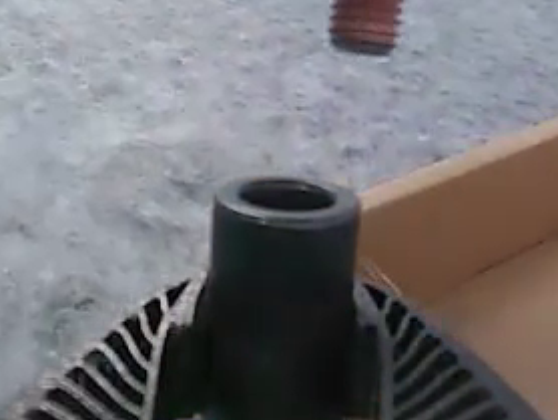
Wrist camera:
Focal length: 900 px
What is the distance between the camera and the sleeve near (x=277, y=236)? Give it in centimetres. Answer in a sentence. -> From where the picture was taken, the sleeve near (x=277, y=236) is about 10.9 cm away.
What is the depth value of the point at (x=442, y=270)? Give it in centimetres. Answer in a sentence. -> Seen from the camera, the point at (x=442, y=270) lies at a depth of 22.2 cm.
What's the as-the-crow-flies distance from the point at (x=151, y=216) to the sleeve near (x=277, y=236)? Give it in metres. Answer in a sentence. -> Measured point to point, the point at (x=151, y=216) and the sleeve near (x=277, y=236) are 0.129 m apart.
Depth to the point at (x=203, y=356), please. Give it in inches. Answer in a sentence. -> In this image, the depth of the point at (x=203, y=356) is roughly 4.7 in.
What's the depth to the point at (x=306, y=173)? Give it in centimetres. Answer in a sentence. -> The point at (x=306, y=173) has a depth from the camera of 26.5 cm.
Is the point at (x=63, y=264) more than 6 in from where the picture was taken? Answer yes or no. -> yes
